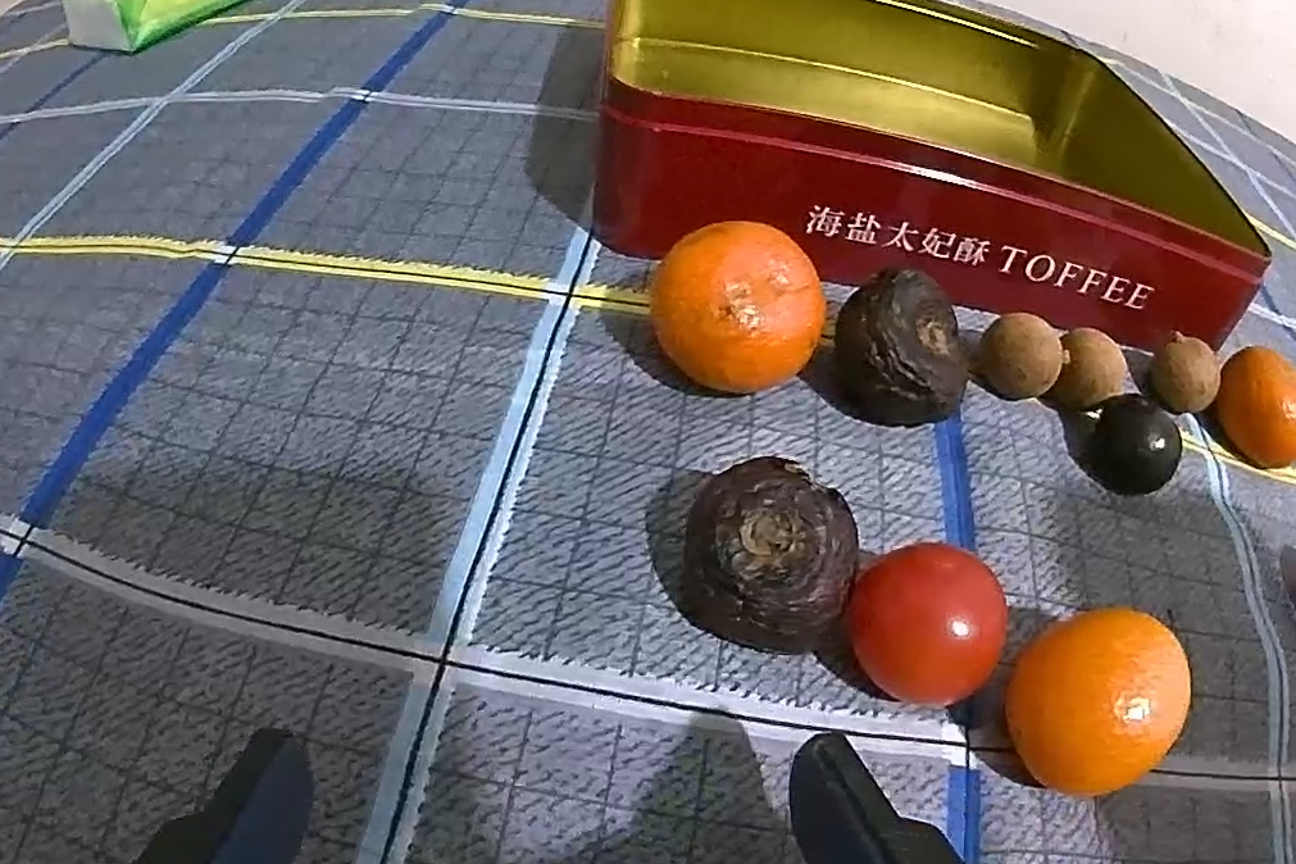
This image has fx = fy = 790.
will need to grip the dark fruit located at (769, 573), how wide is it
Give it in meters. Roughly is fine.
0.03 meters.
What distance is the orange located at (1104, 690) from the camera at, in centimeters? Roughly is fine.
11 centimeters.
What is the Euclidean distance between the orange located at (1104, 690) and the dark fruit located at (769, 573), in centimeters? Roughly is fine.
7 centimeters.
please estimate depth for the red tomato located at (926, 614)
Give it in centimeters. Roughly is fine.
13 centimeters.
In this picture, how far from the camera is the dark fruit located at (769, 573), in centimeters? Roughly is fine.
14 centimeters.
